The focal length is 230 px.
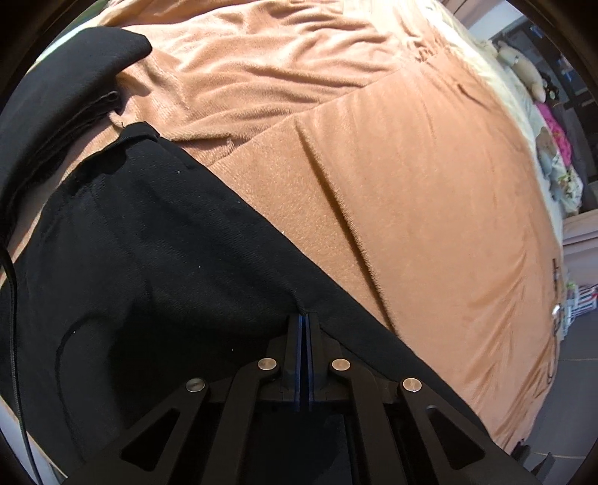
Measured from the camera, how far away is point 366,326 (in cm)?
12.7

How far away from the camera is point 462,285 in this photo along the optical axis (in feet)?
0.609

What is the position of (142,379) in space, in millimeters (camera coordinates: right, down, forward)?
(-88, 67, 93)

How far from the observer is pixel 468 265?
19.2 cm

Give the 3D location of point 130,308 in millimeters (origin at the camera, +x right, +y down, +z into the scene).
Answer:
(-91, 26, 98)

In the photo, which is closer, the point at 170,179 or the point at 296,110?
the point at 170,179

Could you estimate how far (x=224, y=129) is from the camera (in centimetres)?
13.3

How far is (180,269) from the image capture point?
0.109 meters

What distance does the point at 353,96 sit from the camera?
177 mm

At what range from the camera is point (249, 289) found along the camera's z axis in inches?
4.59

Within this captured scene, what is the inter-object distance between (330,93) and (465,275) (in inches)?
8.62

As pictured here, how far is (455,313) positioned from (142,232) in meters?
0.254

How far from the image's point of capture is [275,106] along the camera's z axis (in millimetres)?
151

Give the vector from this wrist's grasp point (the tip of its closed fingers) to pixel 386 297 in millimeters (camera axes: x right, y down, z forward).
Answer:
(60, -8, 20)

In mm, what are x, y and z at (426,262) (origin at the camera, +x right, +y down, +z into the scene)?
(105, 3, 170)

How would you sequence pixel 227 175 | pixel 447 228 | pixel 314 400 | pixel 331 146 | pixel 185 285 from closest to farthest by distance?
1. pixel 314 400
2. pixel 185 285
3. pixel 227 175
4. pixel 331 146
5. pixel 447 228

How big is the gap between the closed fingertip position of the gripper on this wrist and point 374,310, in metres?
0.054

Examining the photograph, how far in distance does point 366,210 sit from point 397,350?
0.097 m

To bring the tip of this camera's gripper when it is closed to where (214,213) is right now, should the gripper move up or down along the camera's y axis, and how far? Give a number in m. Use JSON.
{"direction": "up", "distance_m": 0.059}

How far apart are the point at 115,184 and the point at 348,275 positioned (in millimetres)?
161

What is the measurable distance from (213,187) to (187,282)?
5.4 cm

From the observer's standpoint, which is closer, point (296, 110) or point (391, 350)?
point (391, 350)

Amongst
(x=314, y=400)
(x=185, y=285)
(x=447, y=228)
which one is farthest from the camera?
(x=447, y=228)

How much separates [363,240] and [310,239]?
37 mm

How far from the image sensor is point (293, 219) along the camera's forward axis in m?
0.142

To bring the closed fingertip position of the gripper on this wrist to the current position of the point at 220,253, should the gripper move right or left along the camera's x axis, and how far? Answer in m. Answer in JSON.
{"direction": "left", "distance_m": 0.041}
